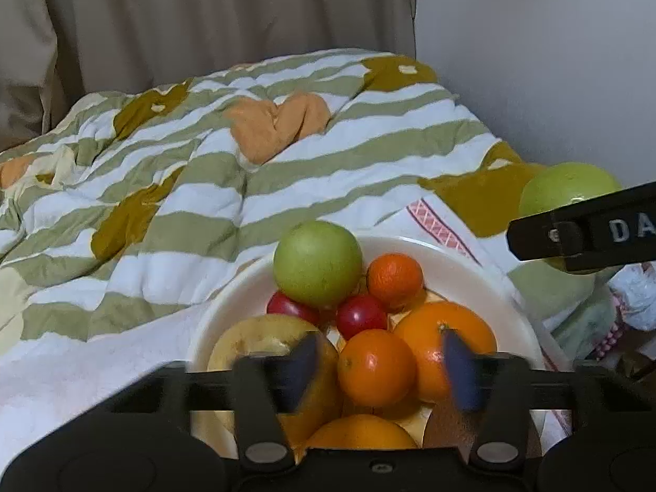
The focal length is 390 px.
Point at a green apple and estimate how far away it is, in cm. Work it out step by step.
Location: (319, 255)
Edges: (275, 249), (359, 277)
Size in pixels = √((359 - 275)² + (277 - 249)²) = 89 px
Actual size ≈ 5.1 cm
Depth = focal length · actual size / size in pixels = 390 · 5.1 / 89 = 22.3 cm
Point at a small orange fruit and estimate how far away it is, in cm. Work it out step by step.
Location: (377, 369)
Edges: (377, 329), (377, 407)
Size in pixels = 407 - 329 = 78 px
Actual size ≈ 3.8 cm
Depth = focal length · actual size / size in pixels = 390 · 3.8 / 78 = 19.0 cm
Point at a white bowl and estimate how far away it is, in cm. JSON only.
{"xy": [453, 277], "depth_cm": 25.1}
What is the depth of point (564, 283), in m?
0.428
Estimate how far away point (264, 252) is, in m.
0.531
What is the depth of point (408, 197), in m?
0.534
